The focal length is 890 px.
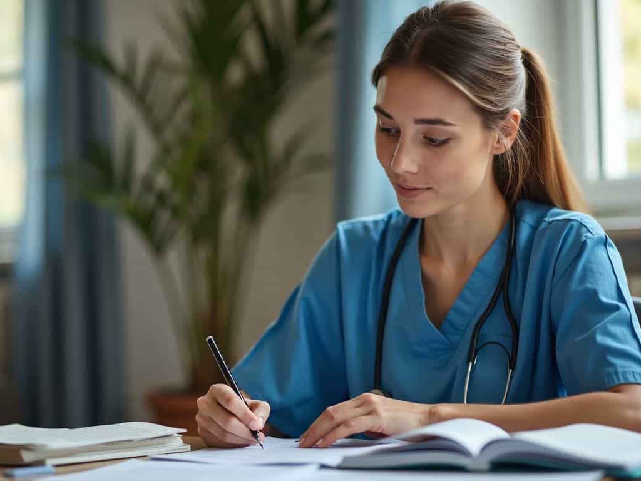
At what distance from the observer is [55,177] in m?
3.56

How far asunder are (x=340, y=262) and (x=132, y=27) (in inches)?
93.0

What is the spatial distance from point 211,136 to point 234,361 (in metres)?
0.78

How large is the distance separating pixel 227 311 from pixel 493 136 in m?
1.67

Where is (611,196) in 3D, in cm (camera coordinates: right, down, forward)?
(78, -12, 240)

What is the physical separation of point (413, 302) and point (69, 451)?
2.21 ft

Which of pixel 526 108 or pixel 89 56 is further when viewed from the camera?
pixel 89 56

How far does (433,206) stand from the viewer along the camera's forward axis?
1.42m

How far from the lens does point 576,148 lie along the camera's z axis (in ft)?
8.20

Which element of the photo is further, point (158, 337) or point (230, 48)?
point (158, 337)

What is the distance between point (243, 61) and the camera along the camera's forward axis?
2.74 meters

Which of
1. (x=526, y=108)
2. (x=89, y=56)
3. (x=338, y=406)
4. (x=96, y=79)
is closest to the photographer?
(x=338, y=406)

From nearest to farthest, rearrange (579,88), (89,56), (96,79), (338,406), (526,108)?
1. (338,406)
2. (526,108)
3. (579,88)
4. (89,56)
5. (96,79)

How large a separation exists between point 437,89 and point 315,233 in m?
1.63

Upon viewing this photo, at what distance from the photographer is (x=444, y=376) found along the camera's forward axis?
1.40 meters

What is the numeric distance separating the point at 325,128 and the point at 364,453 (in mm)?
2078

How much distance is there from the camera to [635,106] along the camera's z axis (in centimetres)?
245

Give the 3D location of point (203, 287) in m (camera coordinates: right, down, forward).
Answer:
(-0.44, 0.18, 3.36)

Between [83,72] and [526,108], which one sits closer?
[526,108]

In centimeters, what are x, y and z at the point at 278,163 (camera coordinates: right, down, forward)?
(-13, -25, 281)

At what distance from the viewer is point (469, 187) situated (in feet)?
4.71

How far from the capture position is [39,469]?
0.94 m

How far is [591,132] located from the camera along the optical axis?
98.0 inches
